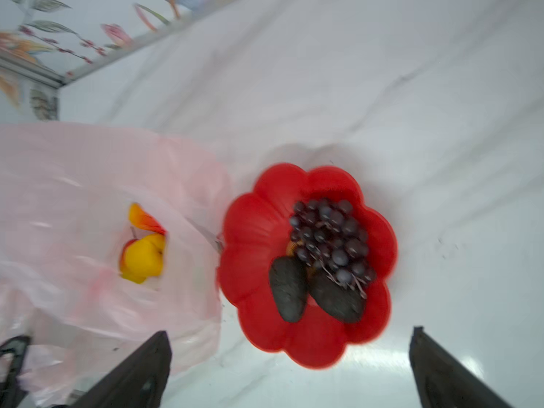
What's the straight-line gap from fingertip to the lemon @ (142, 260) in cm? Round it. Just the number. 40
